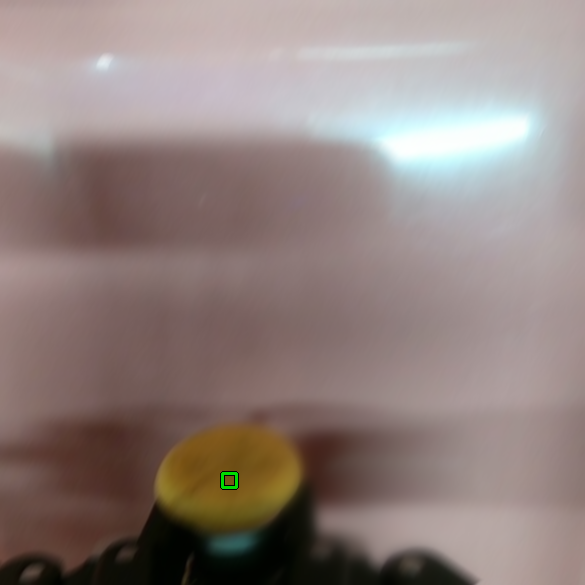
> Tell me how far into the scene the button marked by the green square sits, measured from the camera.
13.2 centimetres
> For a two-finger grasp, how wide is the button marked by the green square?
3.8 centimetres
